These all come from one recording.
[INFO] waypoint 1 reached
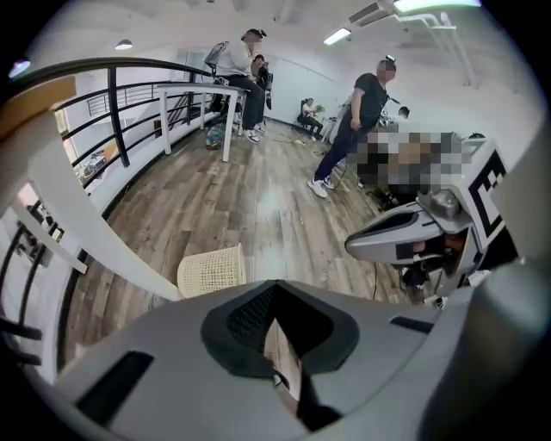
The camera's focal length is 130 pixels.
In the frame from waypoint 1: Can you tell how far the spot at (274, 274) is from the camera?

71 centimeters

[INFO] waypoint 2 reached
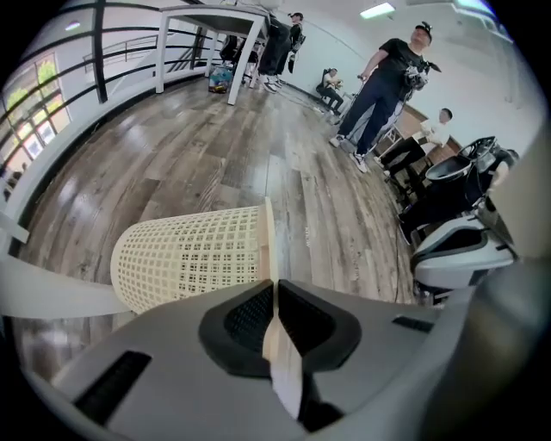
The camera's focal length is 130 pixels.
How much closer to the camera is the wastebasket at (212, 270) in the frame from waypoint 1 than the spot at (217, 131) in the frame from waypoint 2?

18 centimeters

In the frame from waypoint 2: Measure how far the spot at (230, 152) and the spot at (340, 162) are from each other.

98 centimeters

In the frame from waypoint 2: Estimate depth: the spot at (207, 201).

41 centimeters

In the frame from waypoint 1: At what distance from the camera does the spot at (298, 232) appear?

97 centimeters

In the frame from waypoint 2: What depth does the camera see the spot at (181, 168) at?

42 centimeters

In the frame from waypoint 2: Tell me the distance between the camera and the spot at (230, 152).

56 centimeters

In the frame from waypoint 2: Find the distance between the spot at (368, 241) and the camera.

68 centimeters

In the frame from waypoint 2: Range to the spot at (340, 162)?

107 centimeters

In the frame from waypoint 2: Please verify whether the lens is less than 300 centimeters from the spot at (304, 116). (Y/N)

Y

